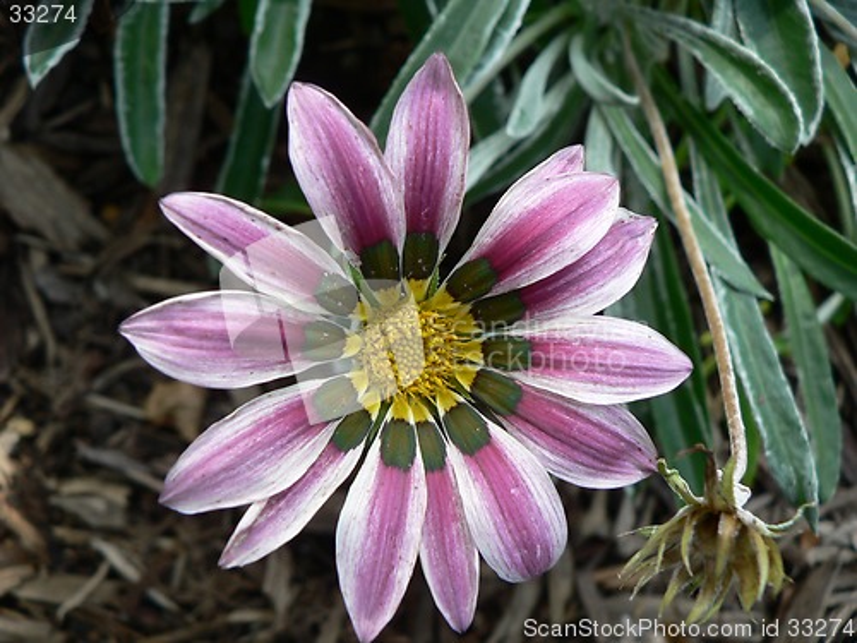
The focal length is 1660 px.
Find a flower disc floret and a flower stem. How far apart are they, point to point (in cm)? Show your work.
Flower disc floret: pixel (415, 354), depth ~ 23.3 cm
Flower stem: pixel (695, 270), depth ~ 23.4 cm
Gap across the image ~ 4.1 cm
Depth gap = 23.4 - 23.3 = 0.1 cm
Distance = sqrt(gap across the image**2 + depth gap**2) = sqrt(4.1**2 + 0.1**2) = 4.1 cm
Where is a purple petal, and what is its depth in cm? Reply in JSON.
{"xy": [431, 150], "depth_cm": 21.1}
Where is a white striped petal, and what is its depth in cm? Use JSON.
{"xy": [247, 455], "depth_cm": 20.7}
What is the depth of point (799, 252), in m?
0.266
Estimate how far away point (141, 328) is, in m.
0.198
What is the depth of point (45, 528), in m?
0.299
